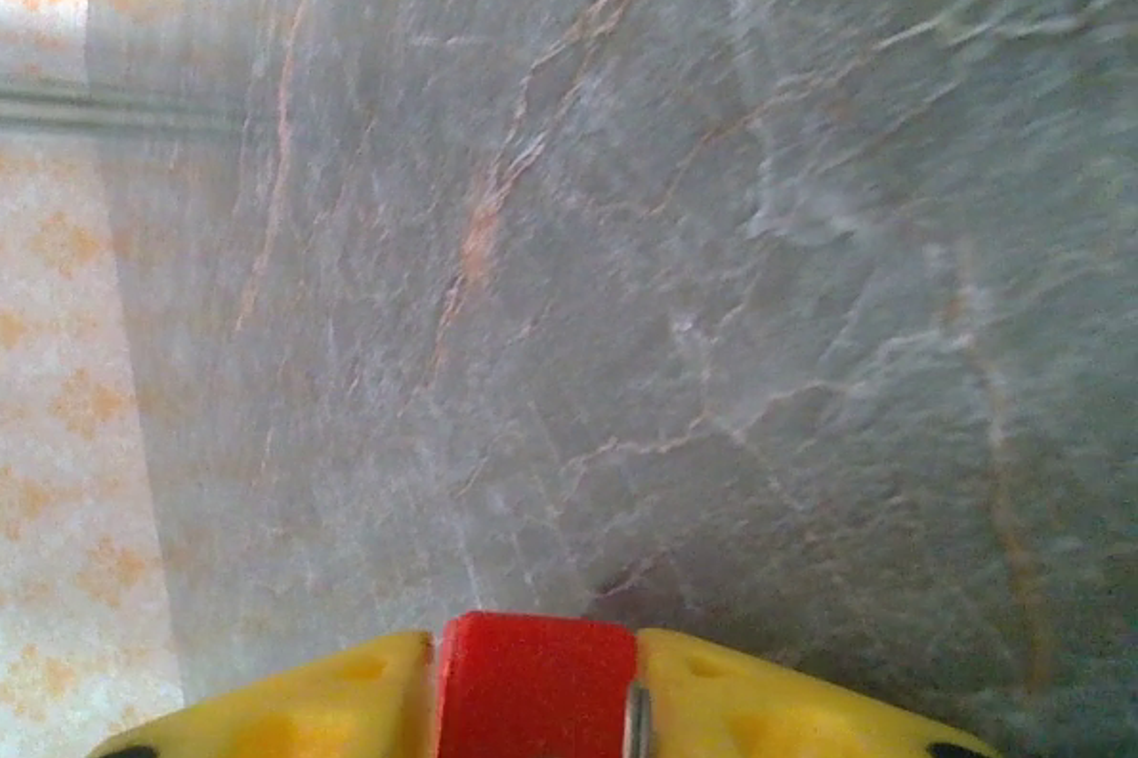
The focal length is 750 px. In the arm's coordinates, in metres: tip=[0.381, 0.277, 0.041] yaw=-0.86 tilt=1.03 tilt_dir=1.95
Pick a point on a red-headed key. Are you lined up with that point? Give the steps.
Red-headed key: pixel (531, 697)
Where the gripper would land if it went straight down: (662, 622)
Offset right in the picture ≈ 0.012 m (as if seen from straight overhead; perspective puts the point's pixel left of the landing spot)
Offset up in the picture ≈ 0.004 m
Picture right, in the arm's axes = (cos(yaw), sin(yaw)) = (cos(-0.86), sin(-0.86)) = (0.652, -0.758)
Picture up, in the arm's axes = (-sin(yaw), cos(yaw)) = (0.758, 0.652)
Move = offset right · picture right + offset up · picture up = 0.012 · (0.652, -0.758) + 0.004 · (0.758, 0.652) = (0.011, -0.006) m
New position = tip + move = (0.381, 0.277) + (0.011, -0.006) = (0.392, 0.271) m
Length of the move = √(0.011² + (-0.006)²) = 0.013 m
Lined up (within 0.02 m)? 0.013 < 0.02, so yes
